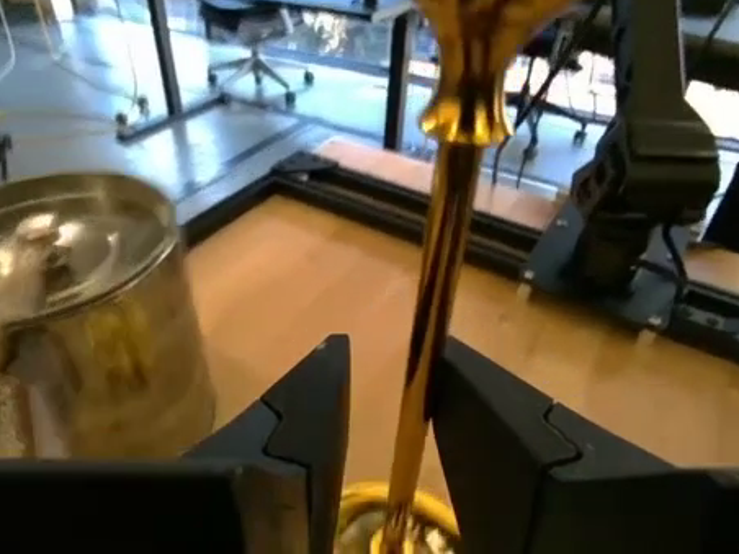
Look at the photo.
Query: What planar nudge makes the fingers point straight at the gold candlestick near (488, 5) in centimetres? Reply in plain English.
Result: About 0.7cm right and 6.3cm up.
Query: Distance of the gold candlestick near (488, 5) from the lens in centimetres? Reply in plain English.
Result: Its depth is about 6.0cm.
